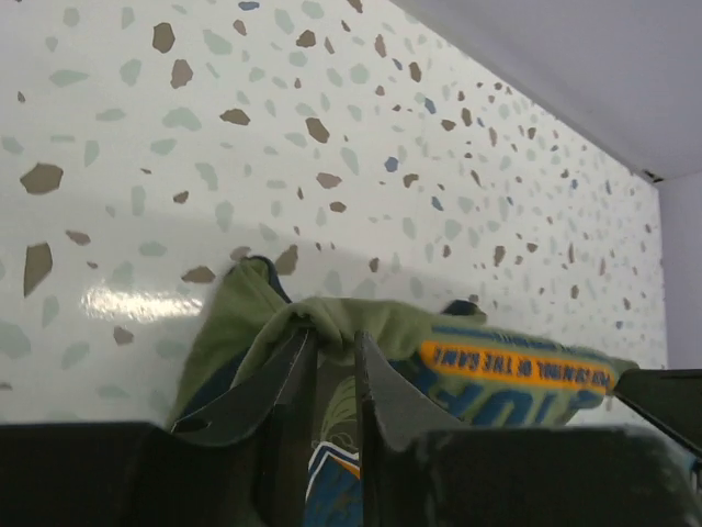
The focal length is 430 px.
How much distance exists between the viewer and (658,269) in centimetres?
64.1

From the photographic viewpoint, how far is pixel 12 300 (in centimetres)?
20.2

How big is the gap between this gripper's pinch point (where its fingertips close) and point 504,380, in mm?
92

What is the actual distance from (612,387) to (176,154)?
277 mm

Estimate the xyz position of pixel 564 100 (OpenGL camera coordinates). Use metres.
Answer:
(0.256, 0.206, -0.525)

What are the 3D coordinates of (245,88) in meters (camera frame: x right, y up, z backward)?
(-0.076, 0.120, -0.286)

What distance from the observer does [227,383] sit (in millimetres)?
239

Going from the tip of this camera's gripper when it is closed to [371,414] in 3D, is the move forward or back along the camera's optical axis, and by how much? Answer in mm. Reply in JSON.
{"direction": "back", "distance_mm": 70}

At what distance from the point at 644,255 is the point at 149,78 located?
659mm

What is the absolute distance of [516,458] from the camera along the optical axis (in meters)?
0.032

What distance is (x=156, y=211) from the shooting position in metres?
0.244

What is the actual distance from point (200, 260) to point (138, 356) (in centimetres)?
6.3

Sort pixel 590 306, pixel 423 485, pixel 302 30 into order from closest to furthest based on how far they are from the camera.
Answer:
pixel 423 485, pixel 302 30, pixel 590 306

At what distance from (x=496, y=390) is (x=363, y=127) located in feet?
0.755

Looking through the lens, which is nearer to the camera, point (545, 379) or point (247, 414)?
point (247, 414)

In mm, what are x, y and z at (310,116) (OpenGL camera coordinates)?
(-35, 110, -313)

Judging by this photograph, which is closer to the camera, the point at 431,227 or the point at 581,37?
the point at 431,227

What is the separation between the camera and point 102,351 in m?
0.221

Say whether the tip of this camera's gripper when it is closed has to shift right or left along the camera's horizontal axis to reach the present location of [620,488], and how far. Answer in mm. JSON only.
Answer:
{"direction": "right", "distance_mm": 27}

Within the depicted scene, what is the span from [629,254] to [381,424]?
639mm

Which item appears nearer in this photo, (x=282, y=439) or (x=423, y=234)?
(x=282, y=439)

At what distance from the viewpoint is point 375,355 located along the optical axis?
0.115 m

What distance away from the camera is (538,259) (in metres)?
0.458

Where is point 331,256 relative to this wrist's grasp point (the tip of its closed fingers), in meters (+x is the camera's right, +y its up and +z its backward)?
(-0.011, 0.032, -0.160)

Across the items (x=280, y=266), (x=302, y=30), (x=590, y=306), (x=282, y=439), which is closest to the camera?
(x=282, y=439)

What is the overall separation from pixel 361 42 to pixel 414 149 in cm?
9.8

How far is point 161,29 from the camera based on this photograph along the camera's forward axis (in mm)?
259
